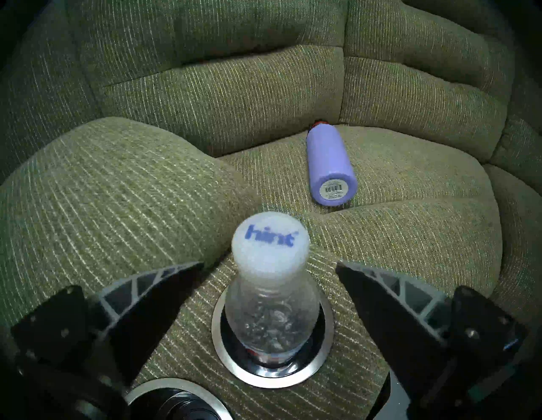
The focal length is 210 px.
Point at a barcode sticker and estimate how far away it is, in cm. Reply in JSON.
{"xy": [333, 188], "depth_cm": 32.1}
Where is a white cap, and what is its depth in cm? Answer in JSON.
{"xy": [270, 242], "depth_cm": 8.7}
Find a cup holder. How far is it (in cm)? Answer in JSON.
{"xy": [300, 368], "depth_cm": 15.0}
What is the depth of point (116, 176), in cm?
17.4
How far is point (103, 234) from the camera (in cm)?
13.8
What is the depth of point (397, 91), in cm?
53.5
